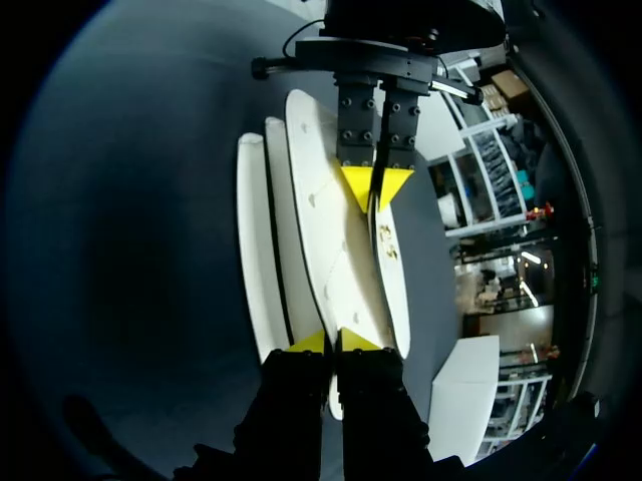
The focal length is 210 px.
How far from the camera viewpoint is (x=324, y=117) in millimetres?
144

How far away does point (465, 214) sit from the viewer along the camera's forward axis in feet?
6.68

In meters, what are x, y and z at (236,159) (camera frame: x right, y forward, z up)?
(-0.073, 0.141, 0.068)

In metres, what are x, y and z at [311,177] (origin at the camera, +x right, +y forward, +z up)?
(-0.012, 0.120, 0.042)

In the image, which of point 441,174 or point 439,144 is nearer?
point 439,144

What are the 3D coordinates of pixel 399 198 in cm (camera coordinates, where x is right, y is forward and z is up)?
(12.0, 35.5, 8.9)

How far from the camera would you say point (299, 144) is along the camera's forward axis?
0.12 m

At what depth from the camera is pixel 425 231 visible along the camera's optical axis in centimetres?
43.4

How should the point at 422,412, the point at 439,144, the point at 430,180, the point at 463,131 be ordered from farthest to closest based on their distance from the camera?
the point at 463,131 → the point at 430,180 → the point at 439,144 → the point at 422,412

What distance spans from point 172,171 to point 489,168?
270.1 cm

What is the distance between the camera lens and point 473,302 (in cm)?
290.0

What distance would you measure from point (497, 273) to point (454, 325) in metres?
3.03

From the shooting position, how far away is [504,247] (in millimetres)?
1751

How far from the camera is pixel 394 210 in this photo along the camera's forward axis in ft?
1.07

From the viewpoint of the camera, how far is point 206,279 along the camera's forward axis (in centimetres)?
11.4

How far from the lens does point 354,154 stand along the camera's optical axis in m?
0.13

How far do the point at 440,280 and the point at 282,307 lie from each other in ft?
1.47

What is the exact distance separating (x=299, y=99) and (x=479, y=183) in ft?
8.57

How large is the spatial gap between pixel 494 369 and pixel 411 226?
37.1 centimetres

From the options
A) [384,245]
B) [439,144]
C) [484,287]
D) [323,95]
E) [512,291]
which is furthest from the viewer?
[484,287]

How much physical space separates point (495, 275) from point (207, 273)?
3.65 meters

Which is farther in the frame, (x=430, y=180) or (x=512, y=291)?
(x=512, y=291)
